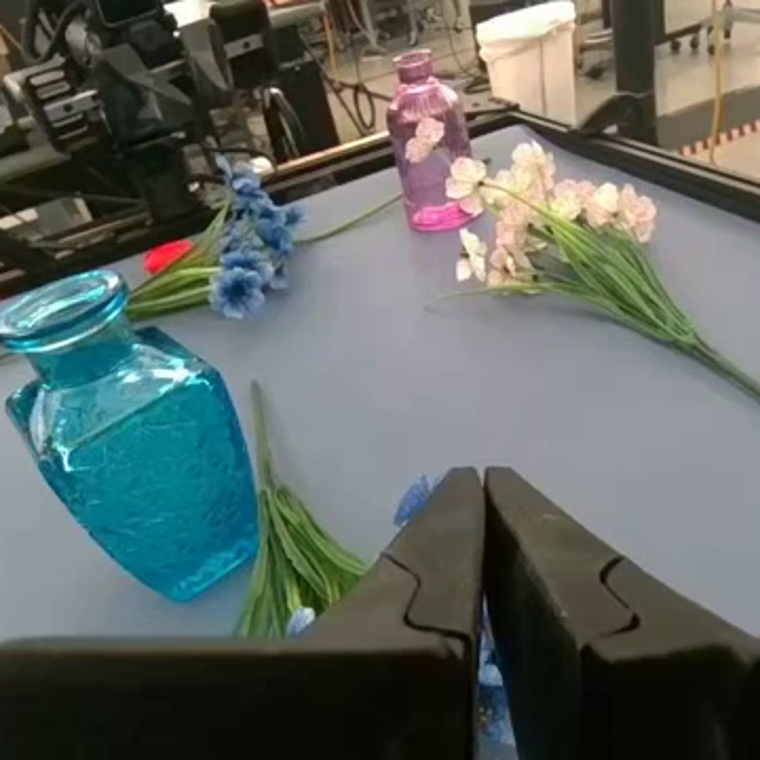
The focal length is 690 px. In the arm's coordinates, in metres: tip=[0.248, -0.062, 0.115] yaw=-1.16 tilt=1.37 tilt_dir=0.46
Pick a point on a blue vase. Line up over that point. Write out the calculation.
Blue vase: pixel (125, 412)
Where the gripper would land: below the image
Offset right in the image ≈ -0.126 m
Offset up in the image ≈ 0.117 m
Image right, in the arm's axes = (cos(yaw), sin(yaw)) = (cos(-1.16), sin(-1.16)) = (0.399, -0.917)
Image up, in the arm's axes = (-sin(yaw), cos(yaw)) = (0.917, 0.399)
Move = offset right × image right + offset up × image up = -0.126 × (0.399, -0.917) + 0.117 × (0.917, 0.399) = (0.057, 0.162) m
New position = tip + move = (0.248, -0.062) + (0.057, 0.162) = (0.305, 0.100) m
Length of the move = √(0.057² + 0.162²) = 0.172 m
Lined up already (within 0.02 m)? 0.172 ≥ 0.02, so no
